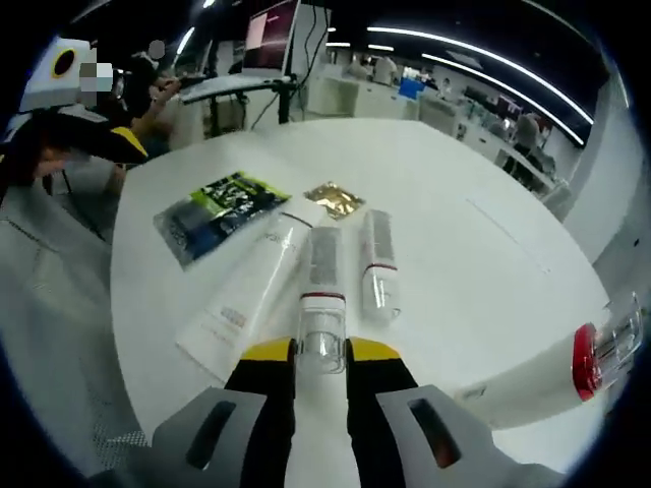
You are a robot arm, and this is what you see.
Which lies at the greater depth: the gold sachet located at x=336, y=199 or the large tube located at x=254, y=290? The gold sachet is deeper.
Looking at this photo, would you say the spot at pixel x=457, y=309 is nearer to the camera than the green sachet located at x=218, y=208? Yes.
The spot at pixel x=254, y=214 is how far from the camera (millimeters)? The camera is 250 millimeters from the spot at pixel x=254, y=214.
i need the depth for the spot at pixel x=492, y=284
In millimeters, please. 218 millimeters, roughly.
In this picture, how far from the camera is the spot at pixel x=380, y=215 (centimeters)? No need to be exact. 23 centimeters.
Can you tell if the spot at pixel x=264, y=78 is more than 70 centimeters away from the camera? No.
